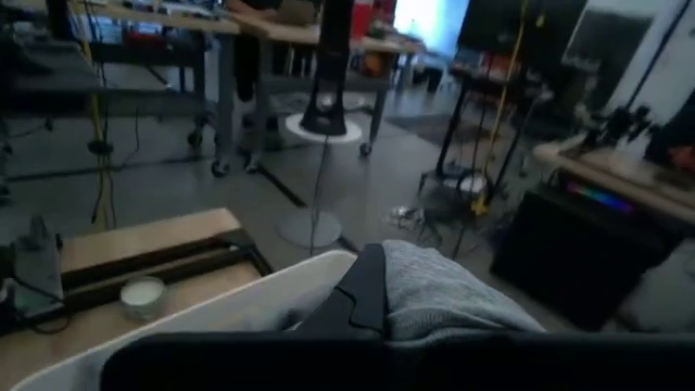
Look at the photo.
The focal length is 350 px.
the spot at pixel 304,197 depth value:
237.2 cm
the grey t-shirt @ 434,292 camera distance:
7.1 cm
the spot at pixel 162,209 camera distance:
200.1 cm
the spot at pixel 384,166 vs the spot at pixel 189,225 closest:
The spot at pixel 189,225
